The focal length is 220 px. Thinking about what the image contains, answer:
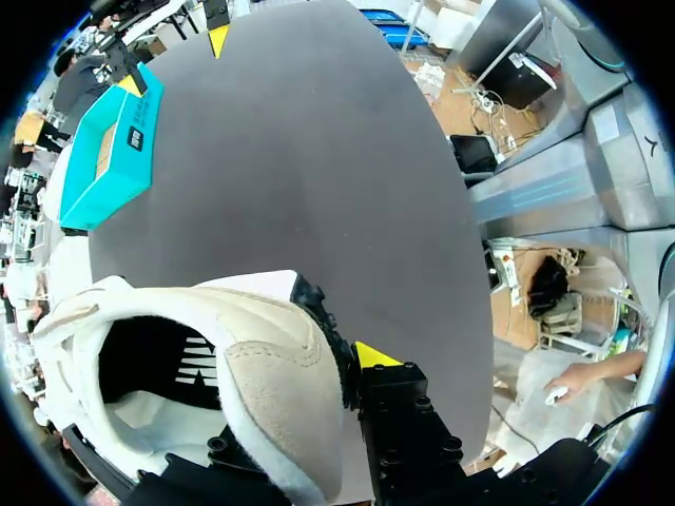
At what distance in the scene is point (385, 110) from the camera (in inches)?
14.71

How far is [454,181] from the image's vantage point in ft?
1.237

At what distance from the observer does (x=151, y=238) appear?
0.352 metres

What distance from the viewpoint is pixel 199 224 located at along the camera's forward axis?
35.8 cm

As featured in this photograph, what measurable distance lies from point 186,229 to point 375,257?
35.8cm

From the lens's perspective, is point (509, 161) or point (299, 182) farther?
point (509, 161)

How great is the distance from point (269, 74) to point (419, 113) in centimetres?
34.9

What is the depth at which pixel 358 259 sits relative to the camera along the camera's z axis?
0.368 meters

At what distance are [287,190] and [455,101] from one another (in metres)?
1.634

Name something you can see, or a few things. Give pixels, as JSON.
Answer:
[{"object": "insole", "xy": [194, 370]}]

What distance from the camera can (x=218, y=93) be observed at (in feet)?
1.184

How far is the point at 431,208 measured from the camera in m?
0.375

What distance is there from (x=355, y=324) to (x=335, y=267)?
10.3 centimetres

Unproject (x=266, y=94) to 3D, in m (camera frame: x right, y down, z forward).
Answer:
(-0.148, -0.351, 0.365)

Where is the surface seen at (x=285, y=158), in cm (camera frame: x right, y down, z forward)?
(-9.0, -17.9, 36.5)

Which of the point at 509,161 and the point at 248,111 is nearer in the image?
the point at 248,111

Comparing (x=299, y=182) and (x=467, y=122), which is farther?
(x=467, y=122)

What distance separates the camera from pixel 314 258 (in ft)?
1.200
